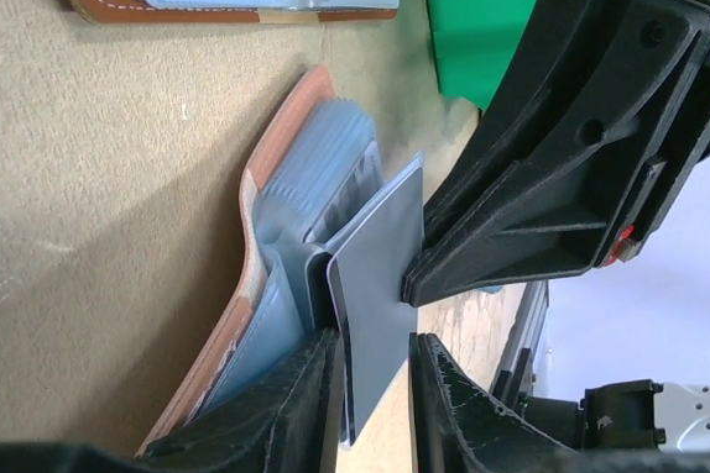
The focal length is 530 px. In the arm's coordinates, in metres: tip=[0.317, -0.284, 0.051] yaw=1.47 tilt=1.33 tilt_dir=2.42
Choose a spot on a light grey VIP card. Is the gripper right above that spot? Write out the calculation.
Light grey VIP card: pixel (376, 246)
Going straight down, the gripper lands at: (258, 335)
Gap right in the image ≈ 0.001 m
Gap up in the image ≈ 0.027 m
Image right, in the arm's axes = (cos(yaw), sin(yaw)) = (cos(1.47), sin(1.47)) = (0.101, 0.995)
Image up, in the arm's axes = (-sin(yaw), cos(yaw)) = (-0.995, 0.101)
Move = gap right · image right + gap up · image up = 0.001 · (0.101, 0.995) + 0.027 · (-0.995, 0.101) = (-0.027, 0.004) m
Goal = tip + move = (0.317, -0.284) + (-0.027, 0.004) = (0.290, -0.280) m
Distance to move = √((-0.027)² + 0.004²) = 0.027 m
Lined up (within 0.02 m)? 0.027 ≥ 0.02, so no
